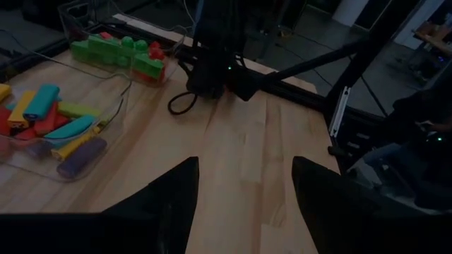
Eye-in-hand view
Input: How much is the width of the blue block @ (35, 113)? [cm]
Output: 3.1 cm
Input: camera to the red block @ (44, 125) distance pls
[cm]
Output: 35.2 cm
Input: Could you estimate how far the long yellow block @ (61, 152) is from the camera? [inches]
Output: 13.5 in
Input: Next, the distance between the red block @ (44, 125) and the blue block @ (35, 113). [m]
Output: 0.022 m
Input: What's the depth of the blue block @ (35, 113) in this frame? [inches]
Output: 13.6 in
